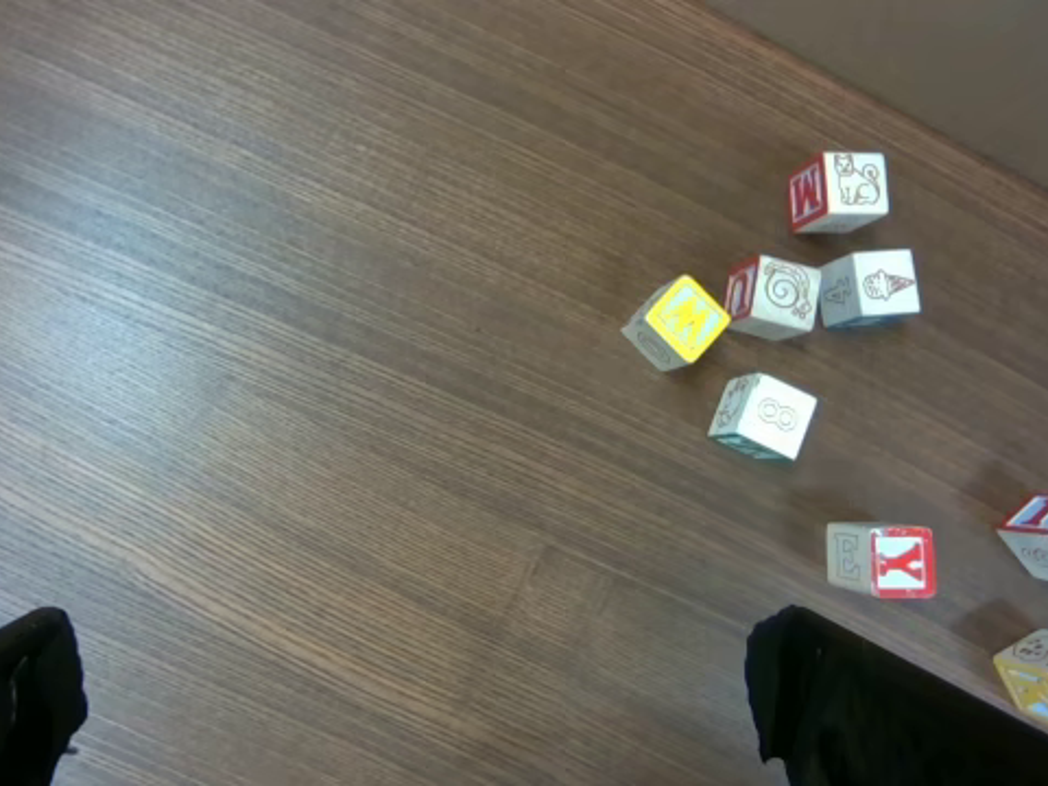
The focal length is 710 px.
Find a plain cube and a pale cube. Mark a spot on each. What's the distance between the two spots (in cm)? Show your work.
Plain cube: pixel (771, 284), depth ≈ 31.9 cm
Pale cube: pixel (870, 295), depth ≈ 32.3 cm
Gap across the image ≈ 4.8 cm
Depth gap = 32.3 - 31.9 = 0.4 cm
Straight-line distance = √(gap across the image² + depth gap²) = √(4.8² + 0.4²) = 4.8 cm
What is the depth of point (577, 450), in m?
0.335
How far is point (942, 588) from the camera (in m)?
0.341
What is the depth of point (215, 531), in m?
0.317
